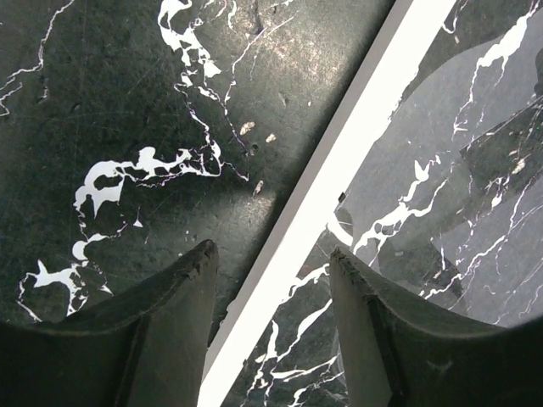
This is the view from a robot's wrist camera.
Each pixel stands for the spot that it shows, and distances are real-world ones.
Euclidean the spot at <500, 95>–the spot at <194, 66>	14.8 cm
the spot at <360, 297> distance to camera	9.0 cm
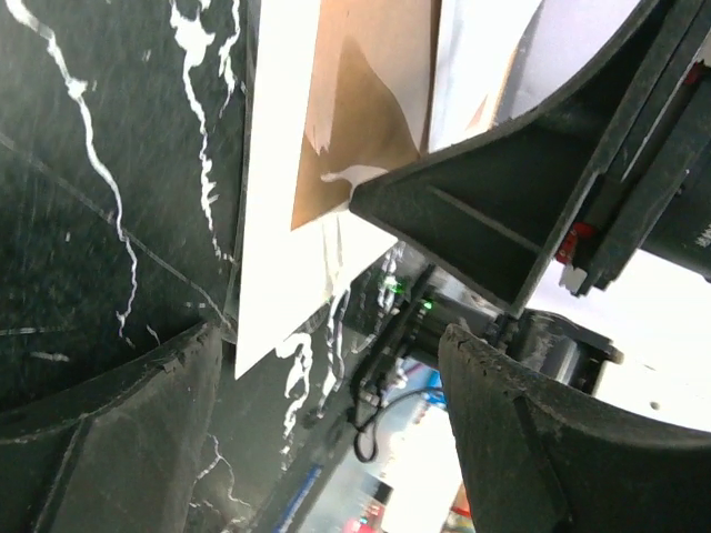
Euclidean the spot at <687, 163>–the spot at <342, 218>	11.9 cm
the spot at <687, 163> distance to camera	14.6 cm
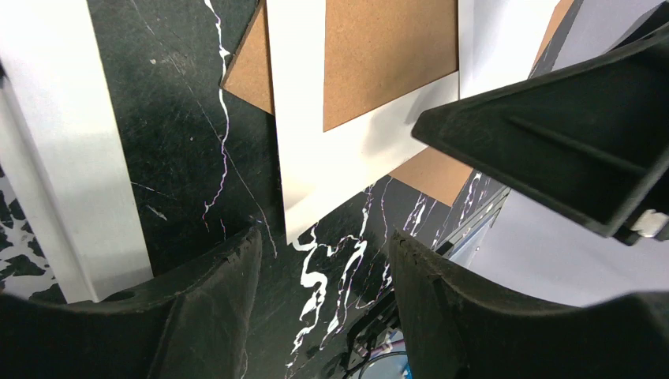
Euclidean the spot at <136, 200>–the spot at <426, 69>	15.6 cm
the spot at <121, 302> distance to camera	6.7 cm
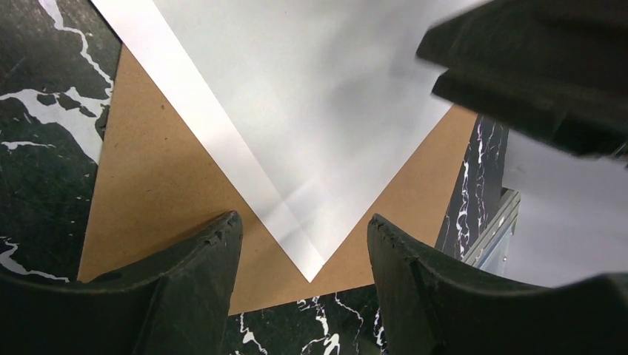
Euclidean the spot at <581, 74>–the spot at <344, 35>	10.6 cm
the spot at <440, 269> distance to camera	8.1 cm
